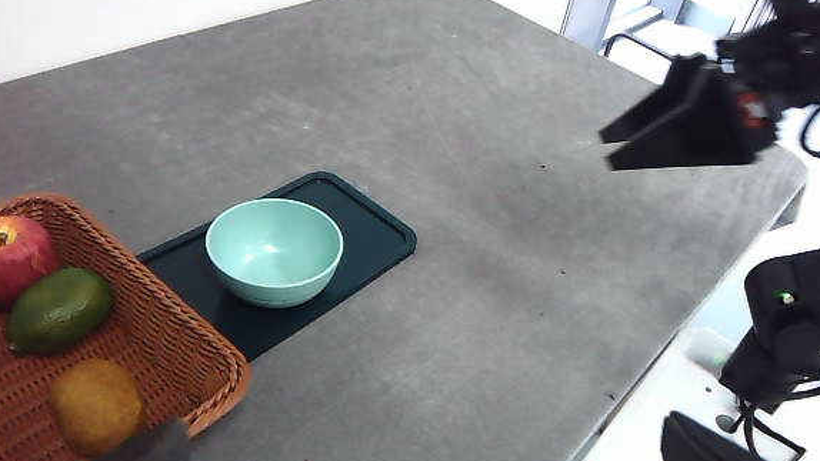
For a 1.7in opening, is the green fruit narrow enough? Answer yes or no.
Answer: No
